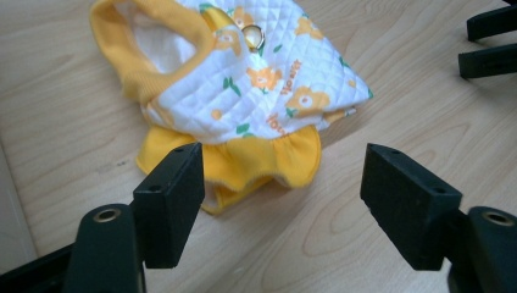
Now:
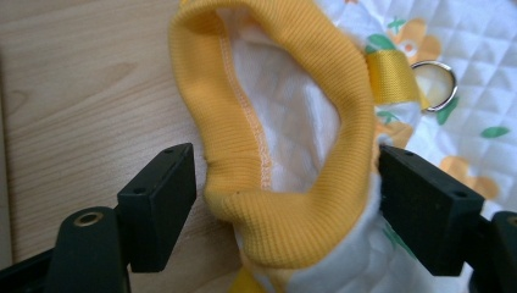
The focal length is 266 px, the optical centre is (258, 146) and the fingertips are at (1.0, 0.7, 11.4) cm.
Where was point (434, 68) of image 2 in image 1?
[252, 28]
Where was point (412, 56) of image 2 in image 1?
[242, 26]
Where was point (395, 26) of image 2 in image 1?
[230, 12]
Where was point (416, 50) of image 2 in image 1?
[243, 22]
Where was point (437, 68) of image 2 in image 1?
[253, 28]
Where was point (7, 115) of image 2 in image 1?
out of view
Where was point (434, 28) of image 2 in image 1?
[246, 9]
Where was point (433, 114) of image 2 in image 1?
[256, 51]
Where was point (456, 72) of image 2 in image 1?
[262, 28]
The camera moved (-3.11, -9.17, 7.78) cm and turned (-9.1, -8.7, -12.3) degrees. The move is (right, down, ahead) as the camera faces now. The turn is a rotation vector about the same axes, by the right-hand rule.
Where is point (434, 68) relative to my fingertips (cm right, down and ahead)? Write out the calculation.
Same point in image 1: (252, 28)
Lens distortion: small
Without the rotation = (252, 28) rotated by (9.1, 8.7, 12.3) degrees = (327, -23)
Parallax in x = 327 - 434 = -107 px
Pixels from centre = 327 - 258 = 69 px
Depth = (focal length * move right - pixels from centre * move ahead) / parallax = (266 * (-3.11) - 69 * 7.78) / (-107) = (-827.26 - 536.82) / (-107) = -1364.08 / (-107) = 12.7 cm
Right of the camera = (x - centre x) * depth / focal length = (434 - 258) * 12.7 / 266 = 8.4 cm
Down from the camera = (y - centre y) * depth / focal length = (68 - 146) * 12.7 / 266 = -3.7 cm
Offset = (right, down, depth) - fingertips = (8.4, -3.7, 12.7) - (1.0, 0.7, 11.4) = (7.4, -4.4, 1.3) cm
Is that point where the fingertips would close? no
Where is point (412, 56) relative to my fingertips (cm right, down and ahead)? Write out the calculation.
Same point in image 1: (242, 26)
Lens distortion: small
Without the rotation = (242, 26) rotated by (9.1, 8.7, 12.3) degrees = (316, -27)
Parallax in x = 316 - 412 = -96 px
Pixels from centre = 316 - 258 = 58 px
Depth = (focal length * move right - pixels from centre * move ahead) / parallax = (266 * (-3.11) - 58 * 7.78) / (-96) = (-827.26 - 451.24) / (-96) = -1278.5 / (-96) = 13.3 cm
Right of the camera = (x - centre x) * depth / focal length = (412 - 258) * 13.3 / 266 = 7.7 cm
Down from the camera = (y - centre y) * depth / focal length = (56 - 146) * 13.3 / 266 = -4.5 cm
Offset = (right, down, depth) - fingertips = (7.7, -4.5, 13.3) - (1.0, 0.7, 11.4) = (6.7, -5.2, 1.9) cm
Is that point where the fingertips would close? no
